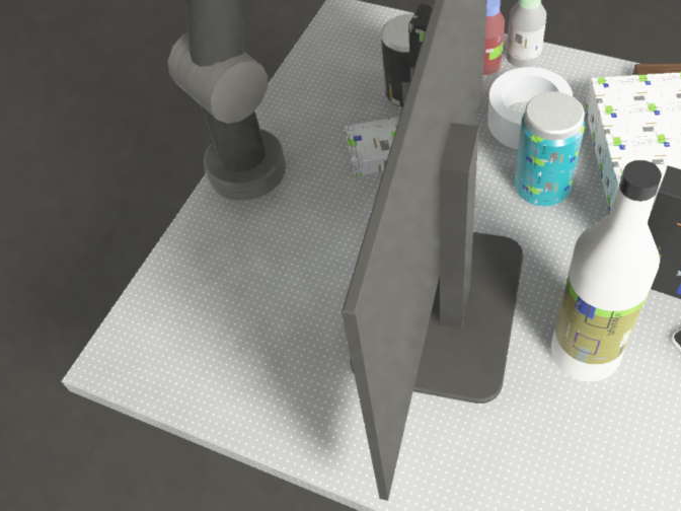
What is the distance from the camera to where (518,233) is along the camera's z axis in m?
0.968

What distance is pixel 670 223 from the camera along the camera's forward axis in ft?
2.640

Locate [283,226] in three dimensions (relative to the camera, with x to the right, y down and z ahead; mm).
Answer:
(-72, -37, 1012)

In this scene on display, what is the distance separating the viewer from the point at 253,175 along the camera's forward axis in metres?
1.019

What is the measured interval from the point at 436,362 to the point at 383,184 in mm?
430

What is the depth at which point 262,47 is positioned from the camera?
229.8 centimetres

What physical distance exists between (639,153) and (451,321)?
0.317 metres

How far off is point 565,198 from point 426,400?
323mm

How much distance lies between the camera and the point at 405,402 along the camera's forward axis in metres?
0.708

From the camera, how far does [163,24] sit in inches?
94.42

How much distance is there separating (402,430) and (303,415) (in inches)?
6.86

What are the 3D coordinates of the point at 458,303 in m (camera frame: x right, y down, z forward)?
(0.127, 0.052, 0.847)

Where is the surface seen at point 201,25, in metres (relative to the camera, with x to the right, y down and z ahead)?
(-0.148, -0.244, 0.853)

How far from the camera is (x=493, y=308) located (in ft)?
2.956

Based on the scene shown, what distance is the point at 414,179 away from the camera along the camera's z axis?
56.1 cm

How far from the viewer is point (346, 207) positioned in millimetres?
1019
